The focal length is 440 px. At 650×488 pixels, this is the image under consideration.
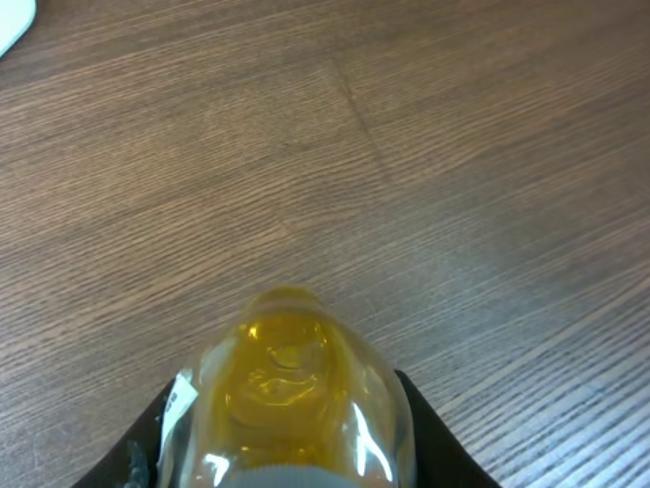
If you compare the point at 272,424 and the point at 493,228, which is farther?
the point at 493,228

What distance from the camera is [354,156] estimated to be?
0.918 feet

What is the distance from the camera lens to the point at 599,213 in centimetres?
31.0

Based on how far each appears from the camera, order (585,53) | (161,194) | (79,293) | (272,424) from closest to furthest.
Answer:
(272,424), (79,293), (161,194), (585,53)

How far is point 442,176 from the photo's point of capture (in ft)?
0.952

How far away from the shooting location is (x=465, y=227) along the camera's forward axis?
0.284 meters

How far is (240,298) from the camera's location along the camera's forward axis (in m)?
0.241

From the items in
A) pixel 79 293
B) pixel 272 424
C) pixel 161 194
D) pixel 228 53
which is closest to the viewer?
pixel 272 424

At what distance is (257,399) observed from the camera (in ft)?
0.257

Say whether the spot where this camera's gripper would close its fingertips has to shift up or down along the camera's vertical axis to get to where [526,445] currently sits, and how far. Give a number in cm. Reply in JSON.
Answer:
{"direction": "down", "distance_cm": 8.0}

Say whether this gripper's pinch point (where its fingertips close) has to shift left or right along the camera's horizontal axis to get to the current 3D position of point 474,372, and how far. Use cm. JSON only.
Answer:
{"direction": "right", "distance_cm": 9.4}

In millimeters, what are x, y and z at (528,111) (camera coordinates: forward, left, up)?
(320, -142, 93)

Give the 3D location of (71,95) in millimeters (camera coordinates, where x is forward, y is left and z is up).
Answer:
(250, 152, 89)

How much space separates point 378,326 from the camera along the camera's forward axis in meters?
0.255

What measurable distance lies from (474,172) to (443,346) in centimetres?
11.6

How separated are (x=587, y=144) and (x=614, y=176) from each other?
0.095ft

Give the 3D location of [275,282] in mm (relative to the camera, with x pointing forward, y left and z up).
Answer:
(248, 28, -22)

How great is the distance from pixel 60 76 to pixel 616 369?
0.383 m

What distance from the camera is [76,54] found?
258mm

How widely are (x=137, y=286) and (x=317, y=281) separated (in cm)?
9.9

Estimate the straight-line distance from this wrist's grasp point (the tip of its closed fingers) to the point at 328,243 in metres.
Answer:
0.170

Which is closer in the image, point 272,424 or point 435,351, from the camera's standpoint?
point 272,424

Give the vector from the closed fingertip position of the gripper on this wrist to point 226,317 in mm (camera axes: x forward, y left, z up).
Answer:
(142, 45, -6)

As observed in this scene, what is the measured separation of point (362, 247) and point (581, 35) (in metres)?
0.252

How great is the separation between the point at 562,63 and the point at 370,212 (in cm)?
19.9

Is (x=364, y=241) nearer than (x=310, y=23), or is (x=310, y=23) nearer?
(x=364, y=241)

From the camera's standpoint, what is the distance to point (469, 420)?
0.252 meters
